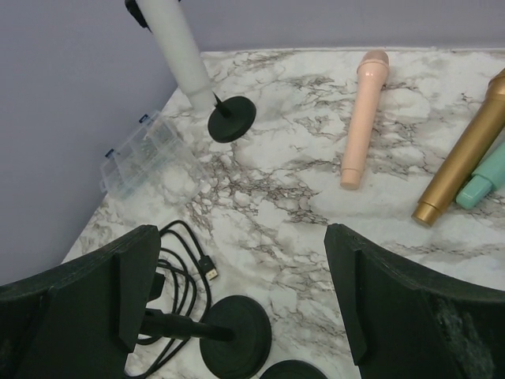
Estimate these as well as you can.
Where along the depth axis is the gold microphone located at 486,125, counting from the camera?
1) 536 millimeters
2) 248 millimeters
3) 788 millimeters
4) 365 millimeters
4)
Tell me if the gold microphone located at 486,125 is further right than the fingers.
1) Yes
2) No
1)
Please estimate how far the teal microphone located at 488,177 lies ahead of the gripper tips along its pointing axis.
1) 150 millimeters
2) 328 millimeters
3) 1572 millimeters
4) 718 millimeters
1)
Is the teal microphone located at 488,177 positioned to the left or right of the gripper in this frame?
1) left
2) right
2)
